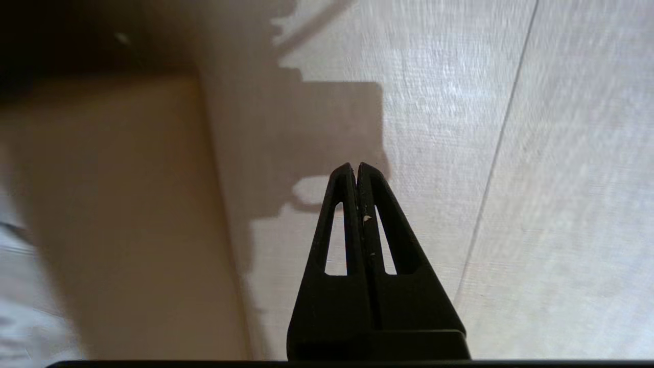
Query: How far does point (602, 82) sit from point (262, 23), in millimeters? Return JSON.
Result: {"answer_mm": 183}
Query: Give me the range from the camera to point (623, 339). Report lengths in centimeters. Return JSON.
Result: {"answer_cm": 24.7}
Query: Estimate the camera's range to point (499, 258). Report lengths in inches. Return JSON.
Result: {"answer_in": 8.7}
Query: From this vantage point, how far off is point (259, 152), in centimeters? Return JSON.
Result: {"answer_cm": 19.8}
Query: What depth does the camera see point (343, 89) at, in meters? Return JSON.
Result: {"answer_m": 0.180}
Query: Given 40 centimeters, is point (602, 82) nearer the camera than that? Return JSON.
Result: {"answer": true}
